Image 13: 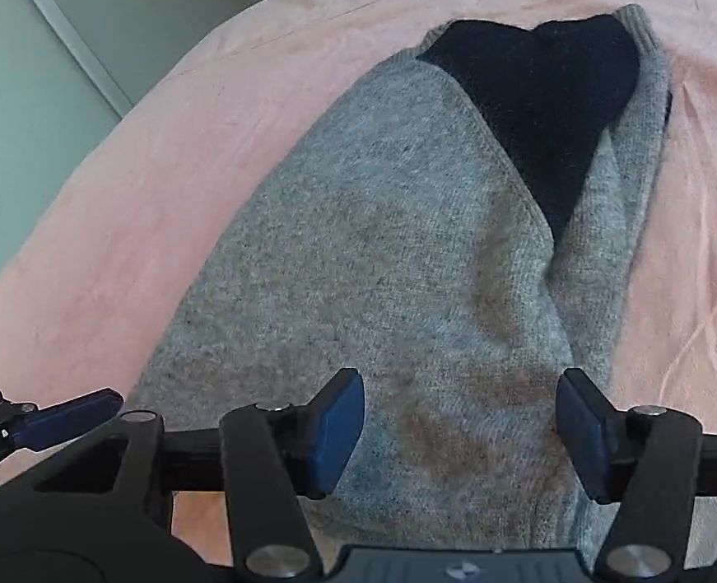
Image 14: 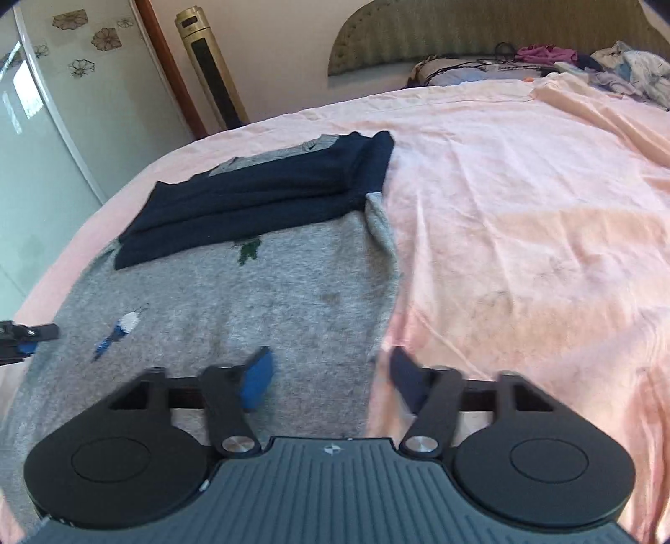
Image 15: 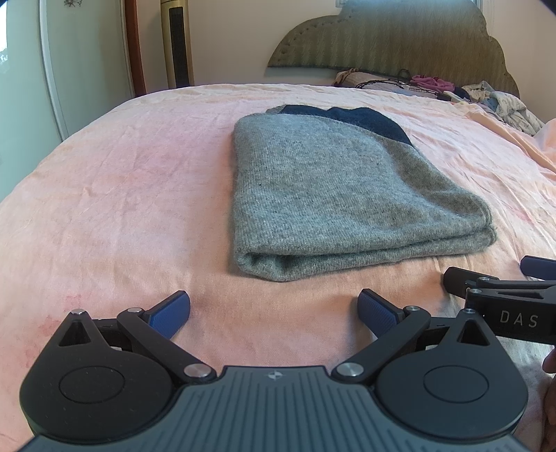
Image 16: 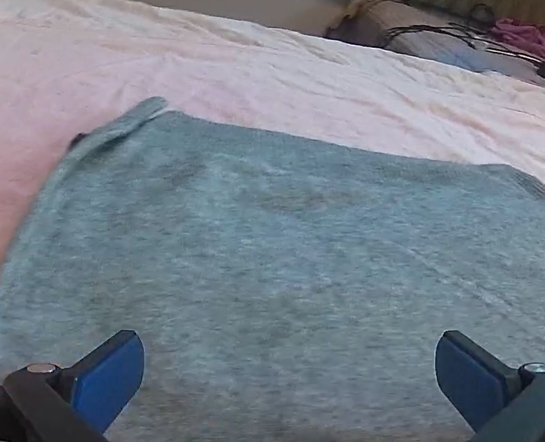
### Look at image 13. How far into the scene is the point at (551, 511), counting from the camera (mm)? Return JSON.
{"result_mm": 121}

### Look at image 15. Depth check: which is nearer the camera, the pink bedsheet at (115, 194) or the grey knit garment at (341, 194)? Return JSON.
{"result": "grey knit garment"}

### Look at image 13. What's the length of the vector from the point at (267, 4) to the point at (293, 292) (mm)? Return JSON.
{"result_mm": 640}

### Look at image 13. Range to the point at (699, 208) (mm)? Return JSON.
{"result_mm": 200}

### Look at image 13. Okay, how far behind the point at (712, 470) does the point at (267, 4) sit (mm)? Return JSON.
{"result_mm": 658}

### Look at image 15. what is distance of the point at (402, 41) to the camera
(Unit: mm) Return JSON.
{"result_mm": 1082}

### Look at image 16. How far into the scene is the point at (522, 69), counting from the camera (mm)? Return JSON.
{"result_mm": 1132}

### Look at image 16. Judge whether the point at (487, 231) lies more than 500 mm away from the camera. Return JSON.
{"result": false}

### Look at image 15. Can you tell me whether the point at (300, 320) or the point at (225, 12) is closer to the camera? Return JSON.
{"result": "point at (300, 320)"}

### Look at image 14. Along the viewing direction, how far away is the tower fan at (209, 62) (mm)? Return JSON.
{"result_mm": 993}

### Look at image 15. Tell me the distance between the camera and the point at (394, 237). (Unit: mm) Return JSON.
{"result_mm": 158}

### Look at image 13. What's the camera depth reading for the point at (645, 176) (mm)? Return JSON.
{"result_mm": 208}

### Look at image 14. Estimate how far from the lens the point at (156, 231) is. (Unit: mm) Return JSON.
{"result_mm": 342}

